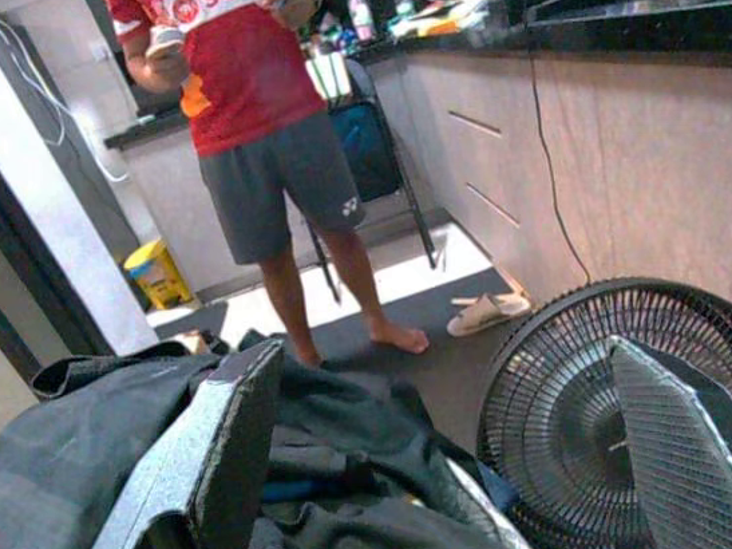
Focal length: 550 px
Estimate how far the spot at [490, 129] lies from the spot at [8, 525] in the physical scene. (in meters) 1.31 metres
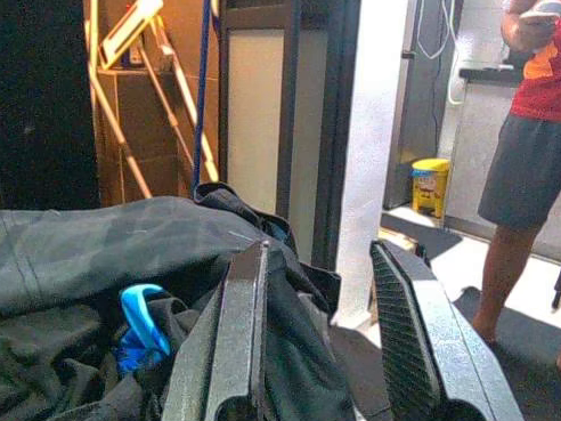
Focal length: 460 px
Estimate how far the spot at [230, 90] lies from the spot at [554, 166] in the physical scene. (in meters) 0.81 metres
